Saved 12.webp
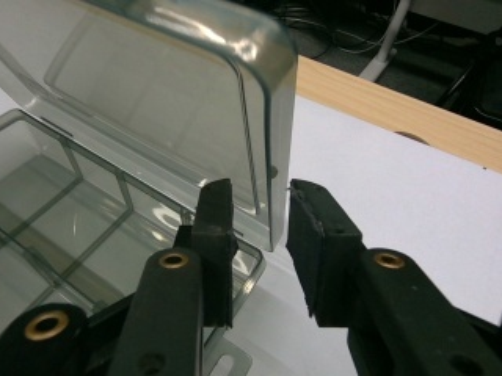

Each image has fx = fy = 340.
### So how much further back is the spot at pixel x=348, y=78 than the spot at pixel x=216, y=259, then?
31.1 centimeters

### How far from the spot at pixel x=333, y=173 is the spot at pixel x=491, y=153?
17.8 centimeters

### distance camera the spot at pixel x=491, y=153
33.1 centimeters

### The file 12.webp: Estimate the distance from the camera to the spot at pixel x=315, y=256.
8.2 centimeters

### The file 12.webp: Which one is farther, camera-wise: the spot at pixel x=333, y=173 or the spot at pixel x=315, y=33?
the spot at pixel x=315, y=33

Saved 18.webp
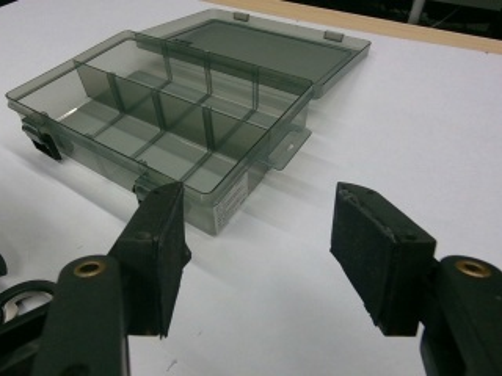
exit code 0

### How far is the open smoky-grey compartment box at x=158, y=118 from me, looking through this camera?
26.8 centimeters

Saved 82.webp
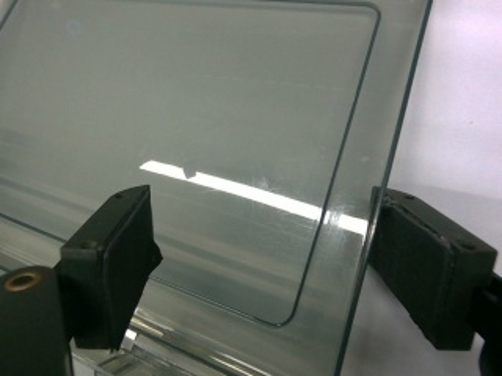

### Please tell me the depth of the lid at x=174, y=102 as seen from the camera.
13.3 centimeters

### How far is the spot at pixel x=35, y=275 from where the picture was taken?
6.2 centimeters

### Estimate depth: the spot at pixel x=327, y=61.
12.1 centimeters

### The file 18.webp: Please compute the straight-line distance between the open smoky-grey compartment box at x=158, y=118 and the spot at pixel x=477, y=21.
194.0 centimeters

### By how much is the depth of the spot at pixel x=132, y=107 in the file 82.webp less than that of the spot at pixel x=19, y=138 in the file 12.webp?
9.1 centimeters

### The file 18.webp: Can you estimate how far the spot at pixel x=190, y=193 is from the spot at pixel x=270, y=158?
5.3 centimeters

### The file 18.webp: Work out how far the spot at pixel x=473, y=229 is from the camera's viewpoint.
21.2 centimeters

